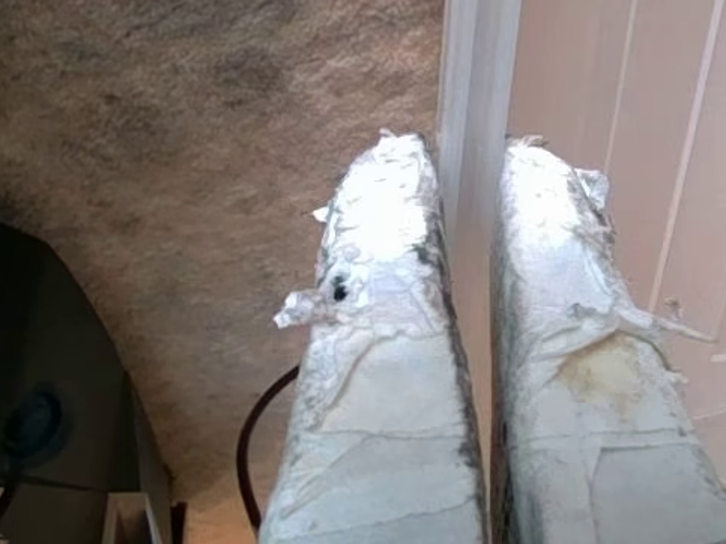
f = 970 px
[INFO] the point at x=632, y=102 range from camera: 6.9 inches
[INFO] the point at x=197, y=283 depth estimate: 21.2 inches
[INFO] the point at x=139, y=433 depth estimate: 22.8 inches
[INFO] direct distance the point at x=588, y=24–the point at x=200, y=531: 28.9 inches
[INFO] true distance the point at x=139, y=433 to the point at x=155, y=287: 3.8 inches
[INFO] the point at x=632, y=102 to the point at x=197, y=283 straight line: 15.4 inches
